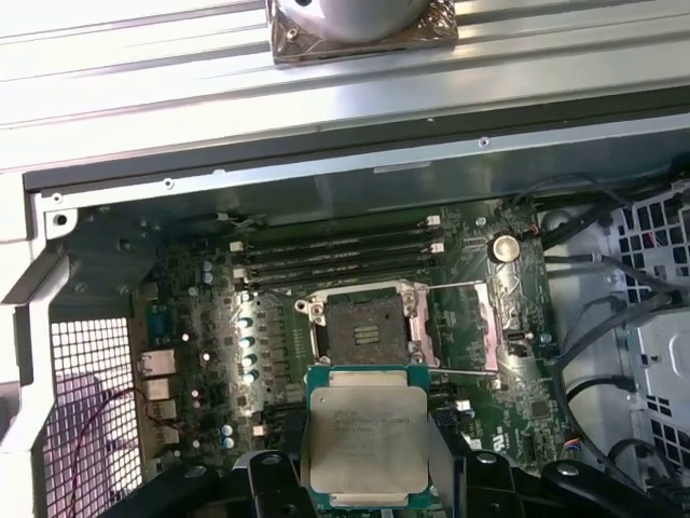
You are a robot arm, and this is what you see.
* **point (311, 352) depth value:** 12.8 inches
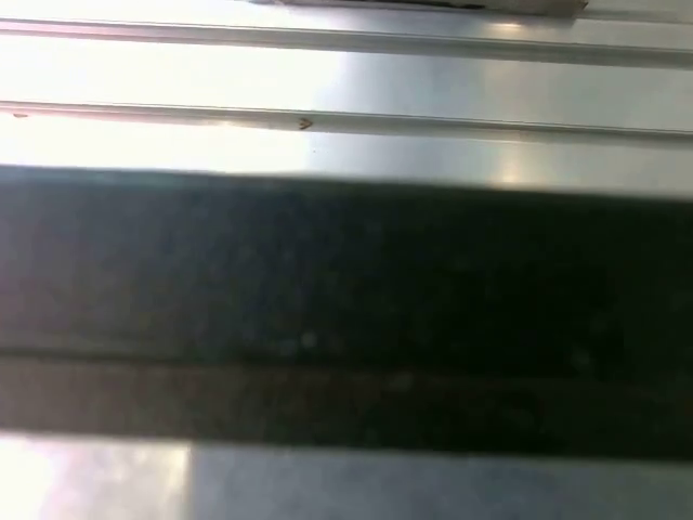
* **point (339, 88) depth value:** 7.9 inches
